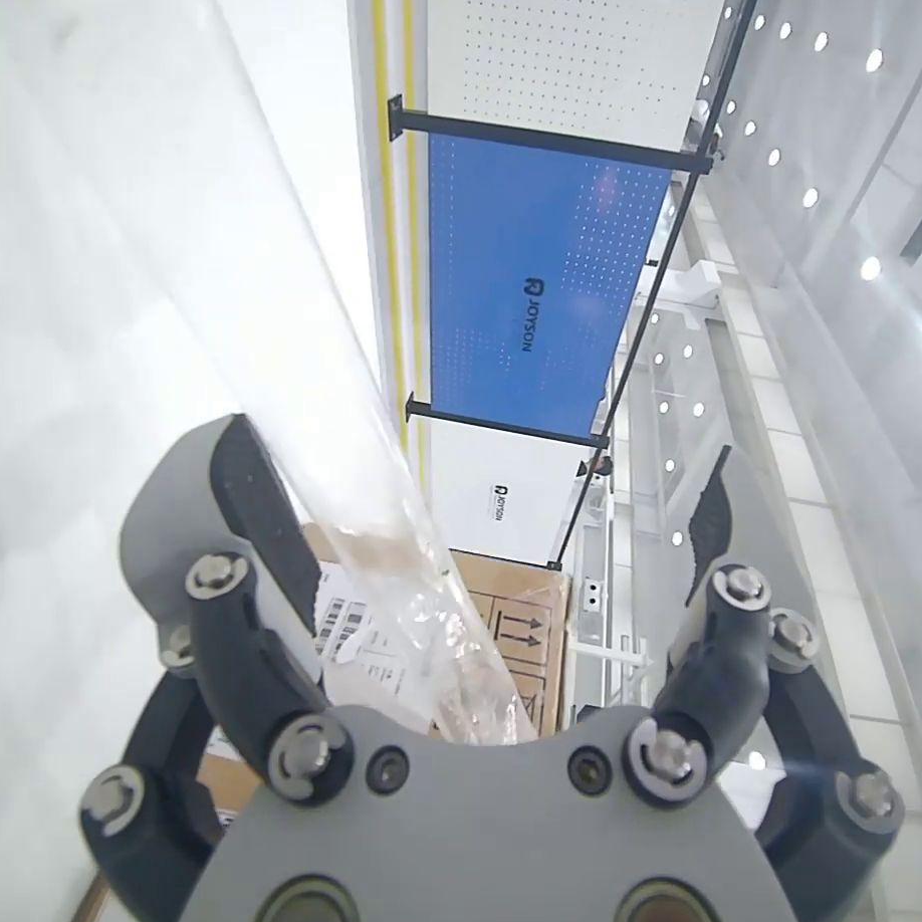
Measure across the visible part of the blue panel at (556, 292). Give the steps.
Real size ≈ 89.2 cm
Opposite edges: (430, 271), (628, 304)
Size in pixels = √((628 − 430)² + (304 − 271)²) = 201 px
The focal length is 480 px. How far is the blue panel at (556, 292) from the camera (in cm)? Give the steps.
Depth = focal length × real size ÷ size in pixels = 480 × 89.2 ÷ 201 = 213.0 cm
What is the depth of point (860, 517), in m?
7.524
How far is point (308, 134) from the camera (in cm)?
124.5
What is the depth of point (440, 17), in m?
1.538
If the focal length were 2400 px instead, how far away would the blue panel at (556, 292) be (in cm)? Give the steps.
Depth = focal length × real size ÷ size in pixels = 2400 × 89.2 ÷ 201 = 1065.1 cm
